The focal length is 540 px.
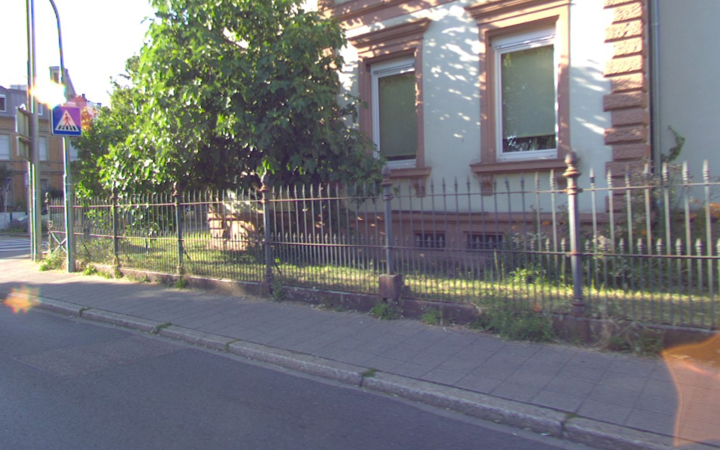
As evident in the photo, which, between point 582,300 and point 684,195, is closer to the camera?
point 582,300

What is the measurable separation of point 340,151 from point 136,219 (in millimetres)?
4544

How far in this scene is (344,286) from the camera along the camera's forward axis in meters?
7.67

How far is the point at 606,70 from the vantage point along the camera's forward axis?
26.0ft

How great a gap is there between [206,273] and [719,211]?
7.30 metres

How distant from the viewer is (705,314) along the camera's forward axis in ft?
17.6

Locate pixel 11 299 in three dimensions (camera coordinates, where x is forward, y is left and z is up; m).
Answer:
(8.91, 6.04, -1.26)

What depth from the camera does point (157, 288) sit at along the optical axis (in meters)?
8.91

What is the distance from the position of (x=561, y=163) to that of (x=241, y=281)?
5012 mm

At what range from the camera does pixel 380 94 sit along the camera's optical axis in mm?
10530

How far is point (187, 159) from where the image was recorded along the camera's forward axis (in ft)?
29.0

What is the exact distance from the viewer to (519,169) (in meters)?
8.60

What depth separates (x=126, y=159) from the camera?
1070cm

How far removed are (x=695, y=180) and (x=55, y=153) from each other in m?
43.0

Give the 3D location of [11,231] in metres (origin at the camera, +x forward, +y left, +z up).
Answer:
(28.52, 19.40, -0.39)

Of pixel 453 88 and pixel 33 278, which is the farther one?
pixel 33 278

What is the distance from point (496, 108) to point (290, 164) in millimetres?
3481

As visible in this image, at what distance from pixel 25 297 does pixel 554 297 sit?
8.27m

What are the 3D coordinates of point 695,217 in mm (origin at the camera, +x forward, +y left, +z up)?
(7475, -4277, 104)

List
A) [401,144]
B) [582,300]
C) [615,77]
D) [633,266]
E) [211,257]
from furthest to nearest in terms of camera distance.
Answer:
[211,257], [401,144], [615,77], [633,266], [582,300]

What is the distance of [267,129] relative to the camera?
25.2 ft

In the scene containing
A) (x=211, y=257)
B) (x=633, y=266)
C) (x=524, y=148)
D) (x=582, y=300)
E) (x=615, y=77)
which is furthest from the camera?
(x=211, y=257)

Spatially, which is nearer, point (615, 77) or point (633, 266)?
point (633, 266)
